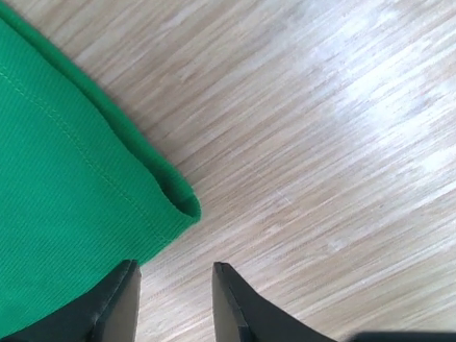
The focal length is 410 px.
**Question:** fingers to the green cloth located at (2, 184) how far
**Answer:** around 8.5 cm

